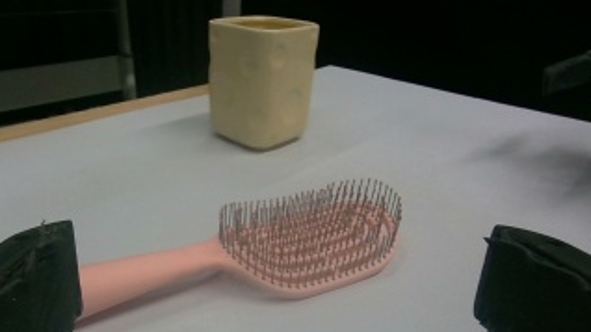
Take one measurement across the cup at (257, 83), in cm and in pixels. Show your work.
Physical span ≈ 10.0 cm
Edge pixels: (209, 83), (313, 83)
Span in pixels = 313 − 209 = 104 px
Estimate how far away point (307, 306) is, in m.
0.223
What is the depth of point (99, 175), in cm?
34.3
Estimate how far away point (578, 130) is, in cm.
48.3
